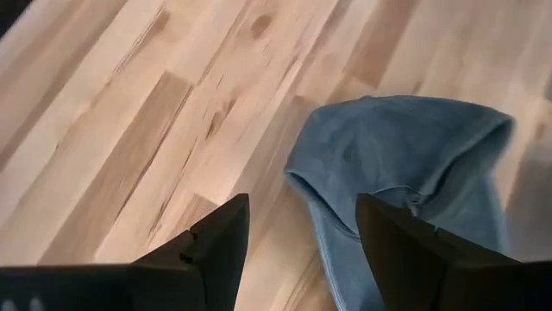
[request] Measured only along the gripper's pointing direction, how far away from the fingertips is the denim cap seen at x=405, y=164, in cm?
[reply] Approx. 16.8 cm.
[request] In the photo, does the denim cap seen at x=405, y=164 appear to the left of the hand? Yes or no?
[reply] No.
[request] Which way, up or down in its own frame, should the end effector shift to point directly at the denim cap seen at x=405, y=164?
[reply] Down.
